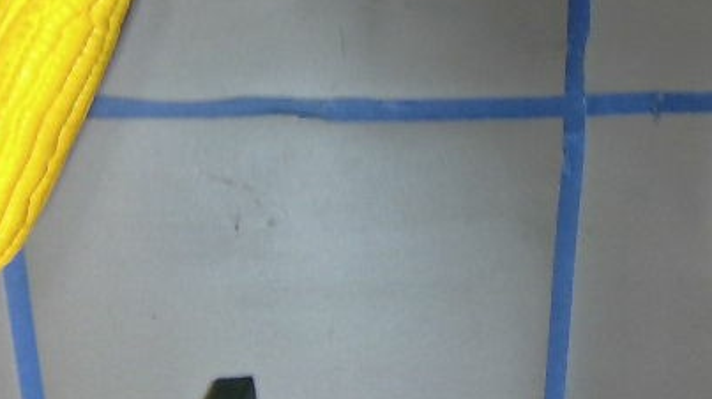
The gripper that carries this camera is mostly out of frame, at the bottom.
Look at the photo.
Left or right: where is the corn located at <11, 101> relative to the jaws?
left
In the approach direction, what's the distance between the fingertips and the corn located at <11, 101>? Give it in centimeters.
12.2cm
